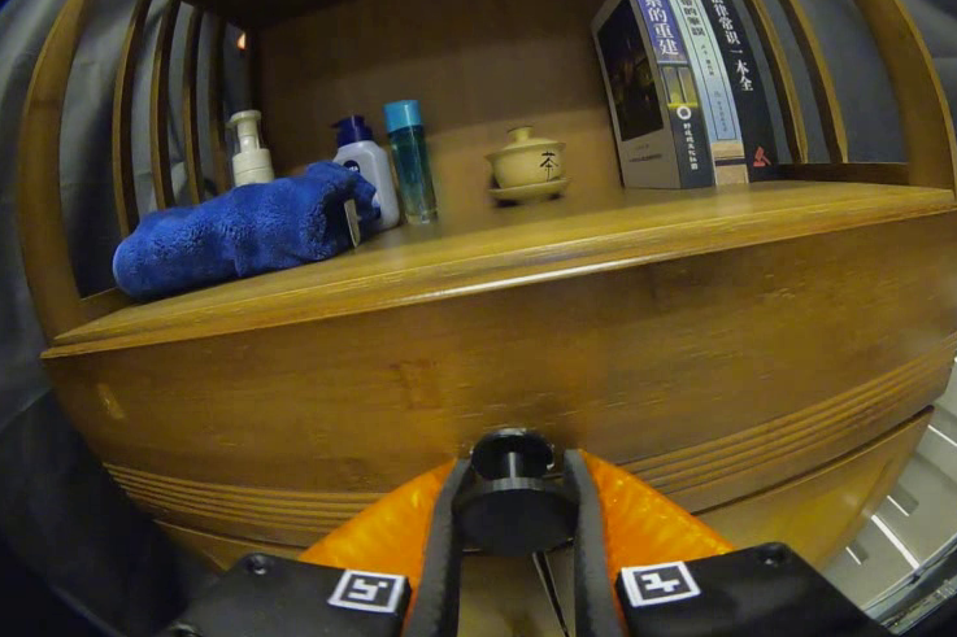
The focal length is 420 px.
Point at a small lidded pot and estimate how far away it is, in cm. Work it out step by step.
Position in the image: (527, 161)
Opposite edges: (489, 169), (564, 160)
Size in pixels = √((564 − 489)² + (169 − 160)²) = 76 px
Real size ≈ 7.6 cm
Depth = focal length × real size ÷ size in pixels = 420 × 7.6 ÷ 76 = 42.0 cm
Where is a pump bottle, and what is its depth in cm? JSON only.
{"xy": [248, 149], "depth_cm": 38.4}
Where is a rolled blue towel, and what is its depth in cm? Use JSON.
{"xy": [246, 232], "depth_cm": 20.7}
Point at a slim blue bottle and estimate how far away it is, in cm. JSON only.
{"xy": [409, 158], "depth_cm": 40.3}
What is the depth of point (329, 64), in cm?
44.0
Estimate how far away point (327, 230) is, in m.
0.237
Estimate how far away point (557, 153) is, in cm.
40.7
